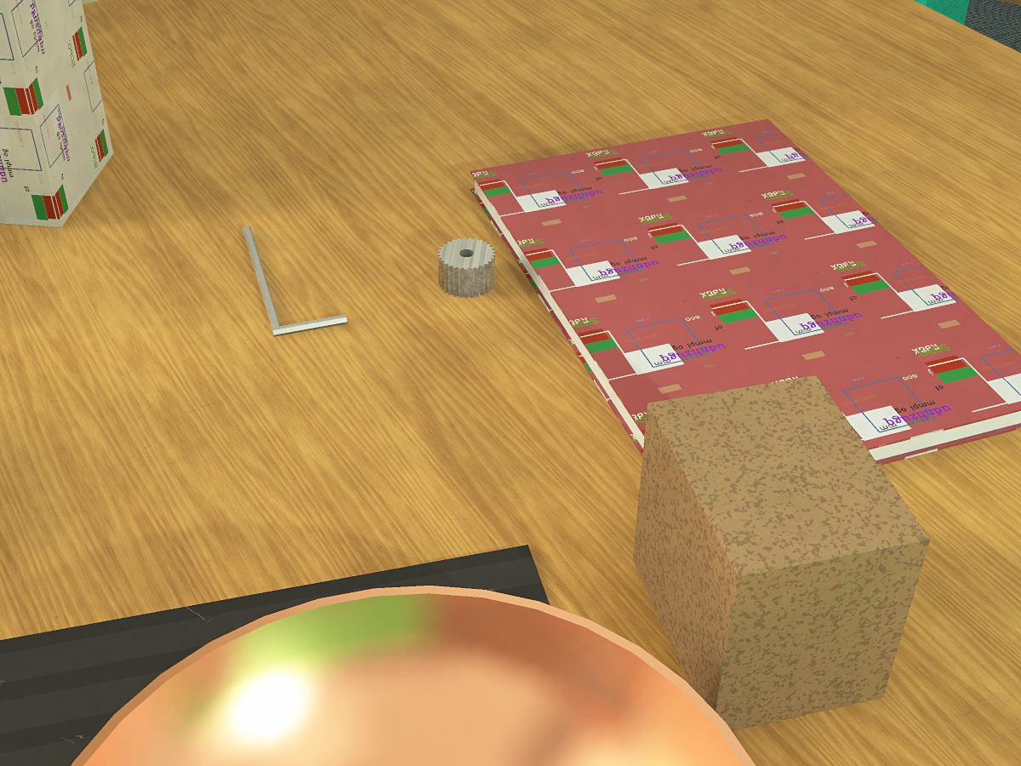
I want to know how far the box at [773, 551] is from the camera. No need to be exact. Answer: about 14 in
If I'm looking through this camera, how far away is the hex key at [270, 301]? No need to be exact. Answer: about 22 in
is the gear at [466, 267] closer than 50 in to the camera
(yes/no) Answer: yes
